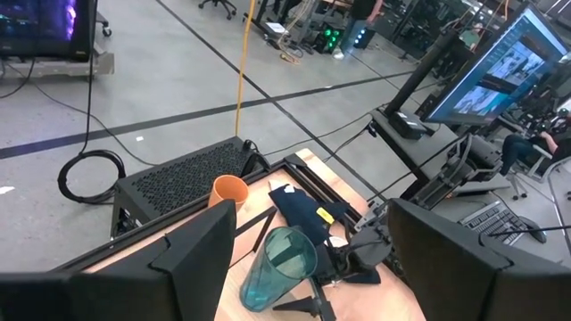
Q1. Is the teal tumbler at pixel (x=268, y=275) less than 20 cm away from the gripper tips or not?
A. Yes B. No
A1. B

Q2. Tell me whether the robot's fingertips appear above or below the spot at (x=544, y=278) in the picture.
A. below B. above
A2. B

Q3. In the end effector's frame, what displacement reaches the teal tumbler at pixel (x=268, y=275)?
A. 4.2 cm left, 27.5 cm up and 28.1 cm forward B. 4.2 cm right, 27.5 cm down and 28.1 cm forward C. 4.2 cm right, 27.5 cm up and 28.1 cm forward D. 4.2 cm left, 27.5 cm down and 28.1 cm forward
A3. D

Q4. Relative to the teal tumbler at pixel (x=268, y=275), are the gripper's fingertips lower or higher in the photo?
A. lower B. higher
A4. B

